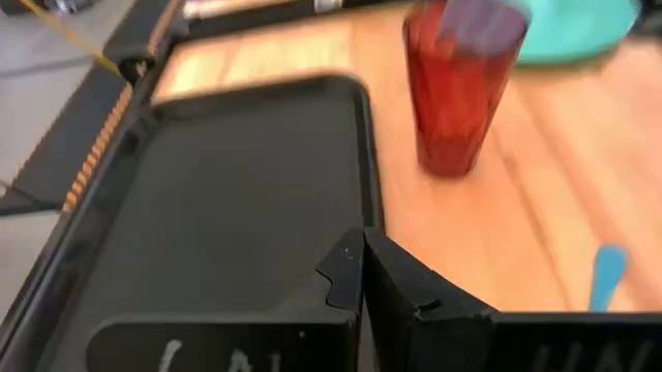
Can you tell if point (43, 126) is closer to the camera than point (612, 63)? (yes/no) no
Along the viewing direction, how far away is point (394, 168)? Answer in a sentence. The image puts point (394, 168) at a depth of 371mm.
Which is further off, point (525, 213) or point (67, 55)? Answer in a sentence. Looking at point (525, 213) and point (67, 55), the one further back is point (67, 55).
